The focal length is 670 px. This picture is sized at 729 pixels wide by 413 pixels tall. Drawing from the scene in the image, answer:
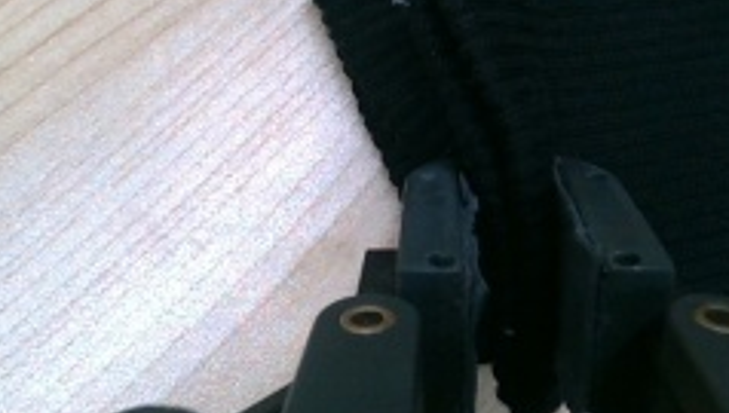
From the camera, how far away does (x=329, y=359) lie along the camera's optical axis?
6.7 cm

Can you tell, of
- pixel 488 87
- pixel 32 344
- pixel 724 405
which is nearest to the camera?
pixel 724 405

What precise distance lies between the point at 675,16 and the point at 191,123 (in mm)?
84

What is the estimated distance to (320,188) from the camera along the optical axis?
0.388 ft

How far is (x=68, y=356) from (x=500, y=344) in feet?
0.23

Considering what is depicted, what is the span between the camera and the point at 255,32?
0.12 m

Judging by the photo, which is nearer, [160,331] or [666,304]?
[666,304]

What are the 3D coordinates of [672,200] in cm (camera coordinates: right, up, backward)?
(4.7, 0.1, -9.7)

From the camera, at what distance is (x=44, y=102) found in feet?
0.39

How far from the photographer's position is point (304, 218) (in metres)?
0.12

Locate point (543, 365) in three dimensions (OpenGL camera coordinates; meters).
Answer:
(0.026, -0.023, -0.093)

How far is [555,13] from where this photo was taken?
102mm

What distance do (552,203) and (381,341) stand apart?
38 millimetres

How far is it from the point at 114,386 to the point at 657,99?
0.323 feet

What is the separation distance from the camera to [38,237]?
0.381ft

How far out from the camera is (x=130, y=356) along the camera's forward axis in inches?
4.49

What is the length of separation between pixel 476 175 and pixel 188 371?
58mm

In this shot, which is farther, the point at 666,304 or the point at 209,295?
the point at 209,295

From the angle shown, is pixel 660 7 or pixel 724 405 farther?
pixel 660 7

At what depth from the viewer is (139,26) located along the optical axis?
0.399 ft

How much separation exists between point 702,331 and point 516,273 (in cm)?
3.0

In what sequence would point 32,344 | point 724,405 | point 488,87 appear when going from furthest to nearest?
1. point 32,344
2. point 488,87
3. point 724,405

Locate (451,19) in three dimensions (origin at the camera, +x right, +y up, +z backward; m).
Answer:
(0.013, 0.027, -0.096)
